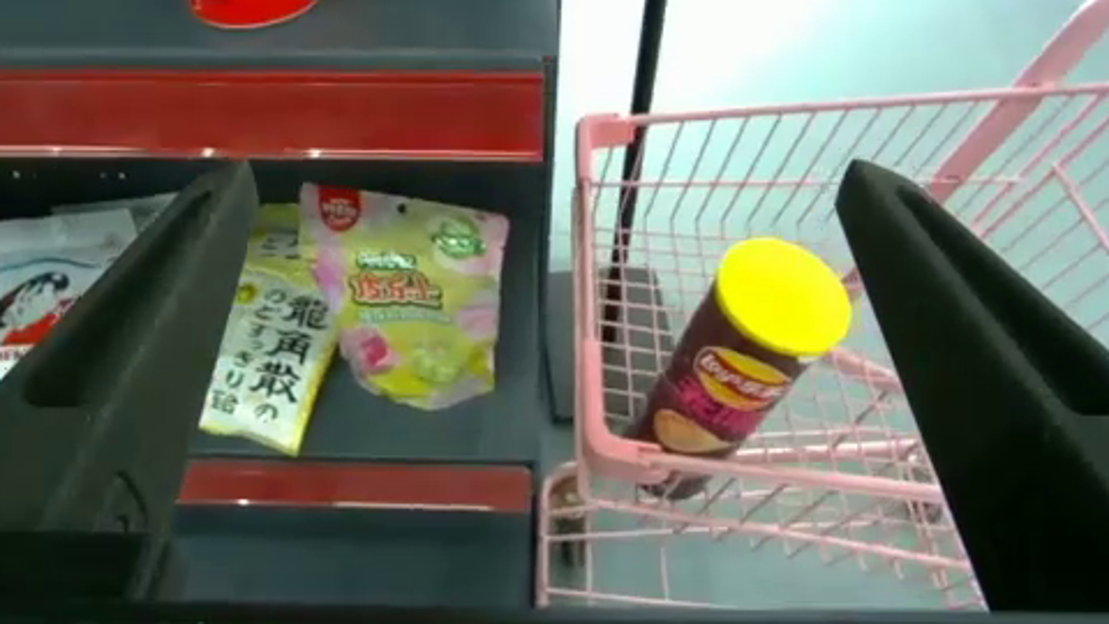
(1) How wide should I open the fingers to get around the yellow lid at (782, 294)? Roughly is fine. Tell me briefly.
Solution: To grasp the yellow lid at (782, 294), the gripper must open about 7 cm.
